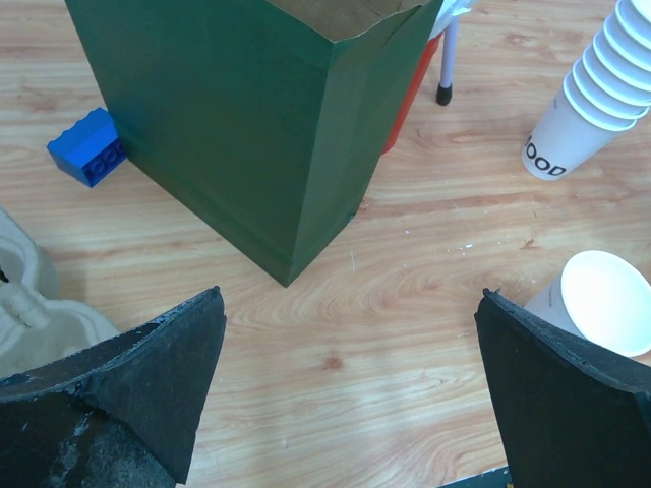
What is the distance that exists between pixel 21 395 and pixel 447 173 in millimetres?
497

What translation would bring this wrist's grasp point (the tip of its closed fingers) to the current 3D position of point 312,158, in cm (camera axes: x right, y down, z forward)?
(-1.5, -6.6, 9.4)

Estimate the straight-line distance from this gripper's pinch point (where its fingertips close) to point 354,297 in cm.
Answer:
27.2

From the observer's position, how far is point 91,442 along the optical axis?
75 millimetres

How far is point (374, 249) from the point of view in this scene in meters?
0.448

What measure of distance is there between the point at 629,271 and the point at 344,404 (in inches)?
10.32

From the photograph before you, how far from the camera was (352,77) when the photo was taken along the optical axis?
0.213 metres

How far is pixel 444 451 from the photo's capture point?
1.195 feet

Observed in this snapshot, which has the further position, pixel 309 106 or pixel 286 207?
pixel 286 207

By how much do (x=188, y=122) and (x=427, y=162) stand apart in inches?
11.81

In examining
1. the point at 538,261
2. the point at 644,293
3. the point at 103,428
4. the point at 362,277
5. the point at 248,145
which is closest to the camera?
the point at 103,428

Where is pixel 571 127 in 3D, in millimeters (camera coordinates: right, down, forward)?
(264, -125, 455)

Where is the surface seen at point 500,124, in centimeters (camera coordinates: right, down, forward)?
(23.3, -15.9, 56.8)

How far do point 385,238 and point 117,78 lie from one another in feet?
0.897

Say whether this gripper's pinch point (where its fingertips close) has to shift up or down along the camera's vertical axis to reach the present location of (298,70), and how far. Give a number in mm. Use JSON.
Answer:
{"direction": "up", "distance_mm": 97}

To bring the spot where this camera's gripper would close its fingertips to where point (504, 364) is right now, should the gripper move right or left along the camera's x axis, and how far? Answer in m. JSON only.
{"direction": "right", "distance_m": 0.042}

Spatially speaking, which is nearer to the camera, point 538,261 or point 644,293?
point 644,293

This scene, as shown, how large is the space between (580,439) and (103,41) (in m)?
0.342

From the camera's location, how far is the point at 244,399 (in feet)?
1.188

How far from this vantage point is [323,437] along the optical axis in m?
0.356

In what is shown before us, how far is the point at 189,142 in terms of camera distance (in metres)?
0.327

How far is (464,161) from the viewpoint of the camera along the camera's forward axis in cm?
52.6

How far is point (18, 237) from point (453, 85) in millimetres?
517

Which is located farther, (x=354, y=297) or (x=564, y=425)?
(x=354, y=297)

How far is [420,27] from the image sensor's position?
243 millimetres

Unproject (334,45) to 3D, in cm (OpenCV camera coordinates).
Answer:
(0.4, -8.0, 17.7)

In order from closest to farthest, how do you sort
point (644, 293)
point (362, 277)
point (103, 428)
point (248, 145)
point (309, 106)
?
1. point (103, 428)
2. point (309, 106)
3. point (248, 145)
4. point (644, 293)
5. point (362, 277)
